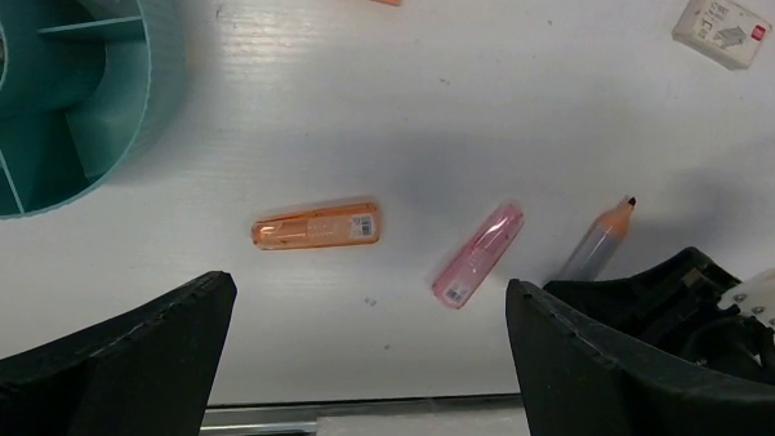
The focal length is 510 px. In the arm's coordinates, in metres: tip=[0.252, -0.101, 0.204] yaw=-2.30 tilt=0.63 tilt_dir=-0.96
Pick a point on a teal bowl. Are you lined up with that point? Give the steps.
Teal bowl: pixel (58, 123)
Spot straight below the gripper: (330, 176)
Error right in the image ≈ -0.146 m
Error up in the image ≈ 0.037 m
Image right, in the arm's axes = (cos(yaw), sin(yaw)) = (cos(-2.30), sin(-2.30)) = (-0.666, -0.746)
Image up, in the arm's axes = (-sin(yaw), cos(yaw)) = (0.746, -0.666)
Move = error right × image right + error up × image up = -0.146 × (-0.666, -0.746) + 0.037 × (0.746, -0.666) = (0.125, 0.084) m
Goal = tip + move = (0.252, -0.101) + (0.125, 0.084) = (0.377, -0.017) m
Length of the move = √(0.125² + 0.084²) = 0.151 m
Lined up (within 0.02 m)? 0.151 ≥ 0.02, so no
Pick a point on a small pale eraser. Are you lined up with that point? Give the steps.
Small pale eraser: pixel (720, 29)
Spot straight below the gripper: (330, 176)
Error right in the image ≈ 0.253 m
Error up in the image ≈ 0.096 m
Image right, in the arm's axes = (cos(yaw), sin(yaw)) = (cos(-2.30), sin(-2.30)) = (-0.666, -0.746)
Image up, in the arm's axes = (-sin(yaw), cos(yaw)) = (0.746, -0.666)
Move = error right × image right + error up × image up = 0.253 × (-0.666, -0.746) + 0.096 × (0.746, -0.666) = (-0.097, -0.253) m
Goal = tip + move = (0.252, -0.101) + (-0.097, -0.253) = (0.155, -0.354) m
Length of the move = √((-0.097)² + (-0.253)²) = 0.271 m
Lined up (within 0.02 m)? 0.271 ≥ 0.02, so no
